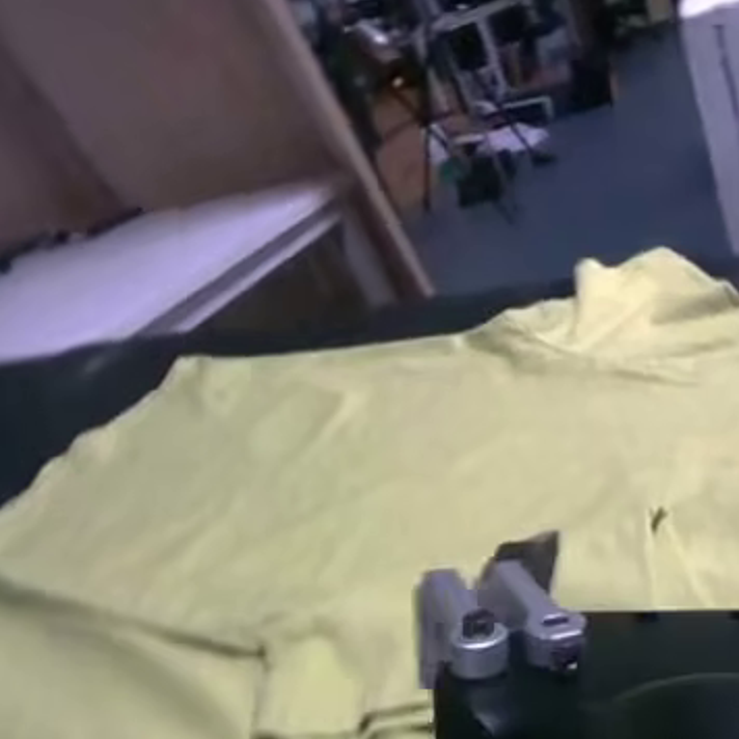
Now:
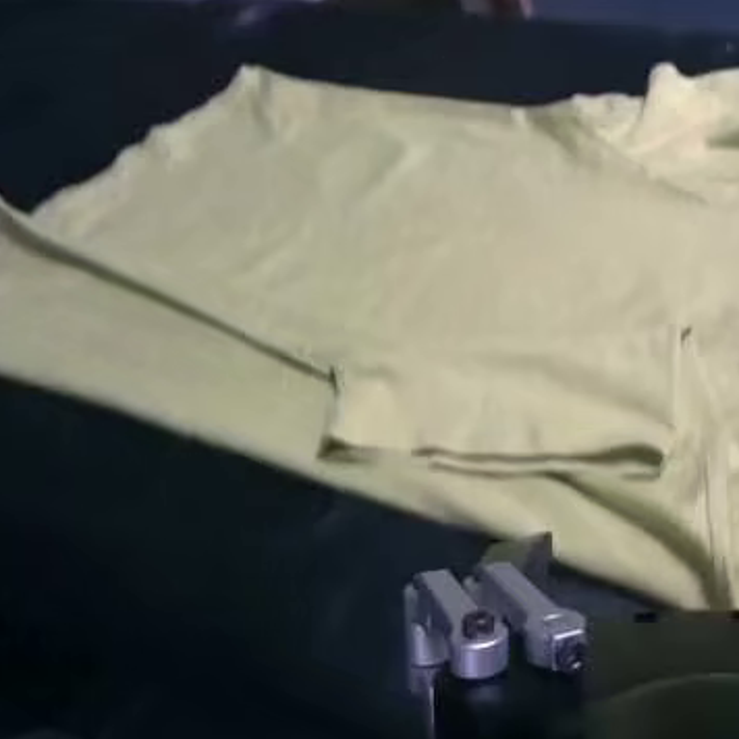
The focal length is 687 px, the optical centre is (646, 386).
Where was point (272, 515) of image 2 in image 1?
out of view
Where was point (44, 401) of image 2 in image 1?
out of view
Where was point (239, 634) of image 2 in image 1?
out of view
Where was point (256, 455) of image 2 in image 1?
out of view
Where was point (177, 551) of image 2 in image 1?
out of view
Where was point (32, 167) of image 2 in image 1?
out of view
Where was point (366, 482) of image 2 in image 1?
out of view
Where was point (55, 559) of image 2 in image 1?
out of view
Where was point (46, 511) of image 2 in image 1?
out of view
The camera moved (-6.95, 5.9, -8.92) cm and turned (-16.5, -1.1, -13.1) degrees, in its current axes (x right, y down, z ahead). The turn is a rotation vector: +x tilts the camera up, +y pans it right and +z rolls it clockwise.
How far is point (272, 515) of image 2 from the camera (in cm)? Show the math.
In image 1: out of view, so can't triangulate
Depth ≈ 32.6 cm
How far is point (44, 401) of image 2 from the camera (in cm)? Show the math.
In image 1: out of view, so can't triangulate
Depth ≈ 39.0 cm
